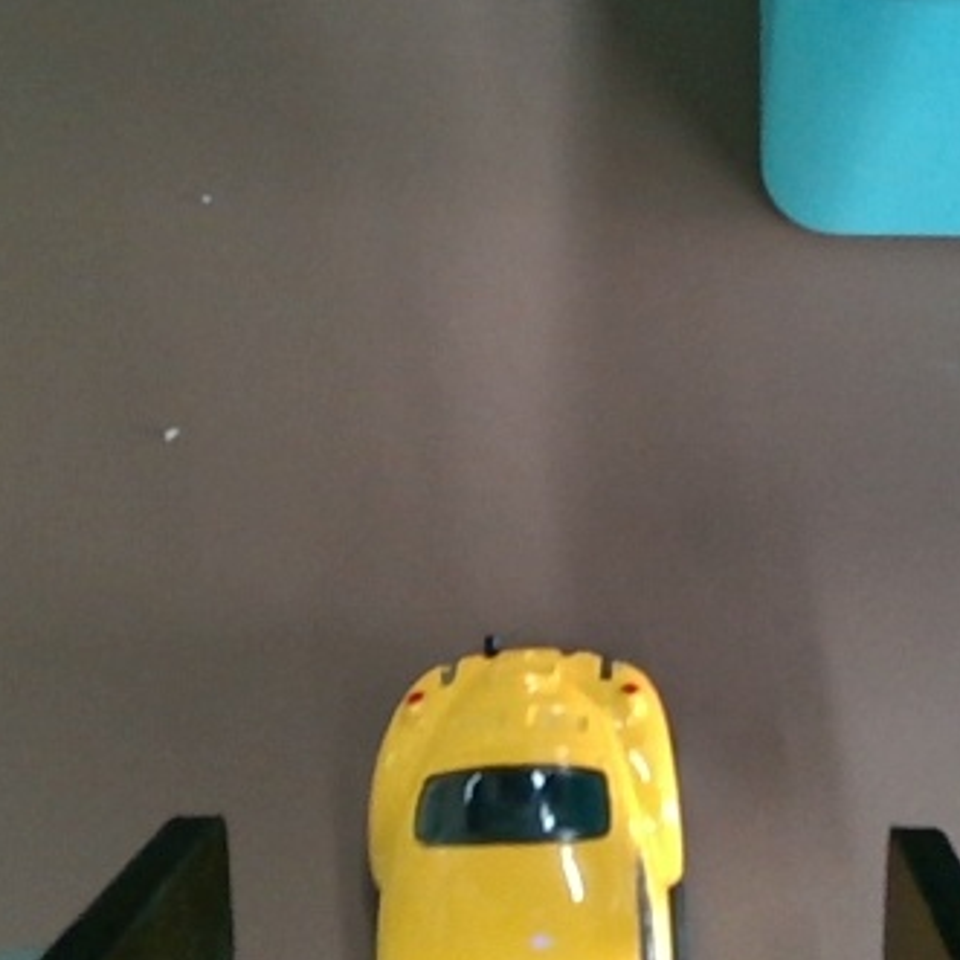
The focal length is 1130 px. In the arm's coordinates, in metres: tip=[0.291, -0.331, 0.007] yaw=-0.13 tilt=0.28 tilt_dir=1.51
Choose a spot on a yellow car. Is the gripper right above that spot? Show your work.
Yellow car: pixel (529, 859)
Spot straight below the gripper: (567, 851)
Error right in the image: about -0.004 m
Error up in the image: about 0.001 m
Image right, in the arm's axes = (cos(yaw), sin(yaw)) = (cos(-0.13), sin(-0.13)) = (0.992, -0.130)
Image up, in the arm's axes = (-sin(yaw), cos(yaw)) = (0.130, 0.992)
Move = error right * image right + error up * image up = -0.004 * (0.992, -0.130) + 0.001 * (0.130, 0.992) = (-0.004, 0.002) m
Target = tip + move = (0.291, -0.331) + (-0.004, 0.002) = (0.287, -0.329) m
Length of the move = sqrt((-0.004)^2 + 0.002^2) = 0.004 m
Lined up (within 0.02 m)? 0.004 < 0.02, so yes
